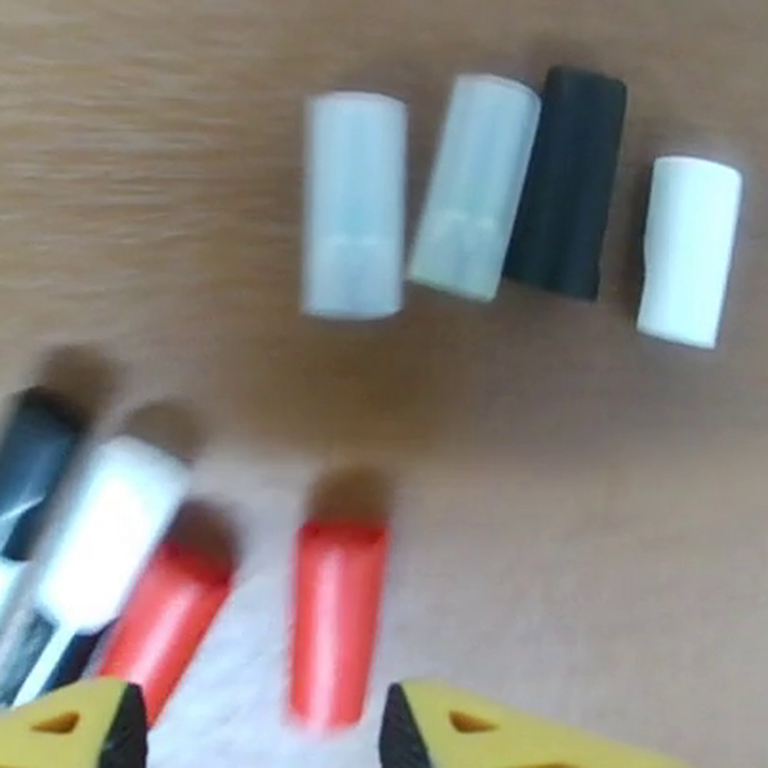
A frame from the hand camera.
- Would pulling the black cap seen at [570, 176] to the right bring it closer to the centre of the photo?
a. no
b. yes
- a.
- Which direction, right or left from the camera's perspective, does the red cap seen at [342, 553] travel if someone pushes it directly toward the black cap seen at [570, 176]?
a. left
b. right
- b.
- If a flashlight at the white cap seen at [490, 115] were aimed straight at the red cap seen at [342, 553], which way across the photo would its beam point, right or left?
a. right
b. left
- b.
